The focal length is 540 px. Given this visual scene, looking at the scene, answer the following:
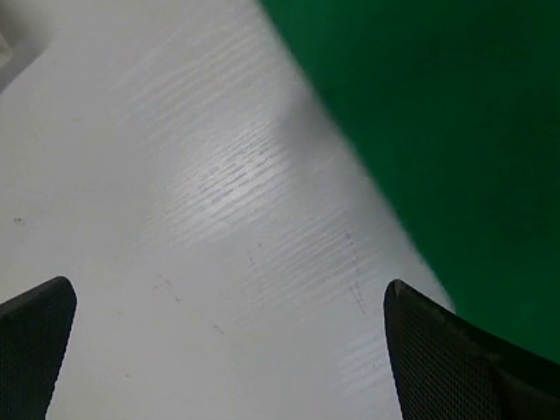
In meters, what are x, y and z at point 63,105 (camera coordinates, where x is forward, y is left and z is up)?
(0.288, 0.118, 0.057)

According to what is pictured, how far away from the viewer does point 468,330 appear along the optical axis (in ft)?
0.348

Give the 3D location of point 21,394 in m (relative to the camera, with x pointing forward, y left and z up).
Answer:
(0.110, 0.055, -0.039)

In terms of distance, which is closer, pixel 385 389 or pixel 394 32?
pixel 394 32

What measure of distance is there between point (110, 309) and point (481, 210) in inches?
8.41

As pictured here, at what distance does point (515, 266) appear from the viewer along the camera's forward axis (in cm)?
26.1

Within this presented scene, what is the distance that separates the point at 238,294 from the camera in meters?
0.298

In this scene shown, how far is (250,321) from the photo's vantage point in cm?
30.1

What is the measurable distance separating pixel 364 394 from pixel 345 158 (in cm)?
13.2

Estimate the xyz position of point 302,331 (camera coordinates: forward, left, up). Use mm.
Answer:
(296, -12, -67)

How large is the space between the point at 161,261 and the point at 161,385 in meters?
0.082

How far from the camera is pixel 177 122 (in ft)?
0.912

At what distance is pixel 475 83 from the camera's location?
244mm

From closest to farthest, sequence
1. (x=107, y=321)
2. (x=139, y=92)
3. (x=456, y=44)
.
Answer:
(x=456, y=44) < (x=139, y=92) < (x=107, y=321)

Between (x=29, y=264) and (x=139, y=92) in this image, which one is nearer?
(x=139, y=92)

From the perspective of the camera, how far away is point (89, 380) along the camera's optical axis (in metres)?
0.336

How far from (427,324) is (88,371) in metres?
0.281

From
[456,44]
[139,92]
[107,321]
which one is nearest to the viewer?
[456,44]

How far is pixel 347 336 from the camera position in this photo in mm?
291

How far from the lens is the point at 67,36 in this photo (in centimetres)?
27.7

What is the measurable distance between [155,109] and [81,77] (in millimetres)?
45

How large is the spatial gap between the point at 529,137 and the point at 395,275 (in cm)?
8.9

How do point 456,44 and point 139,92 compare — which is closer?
point 456,44
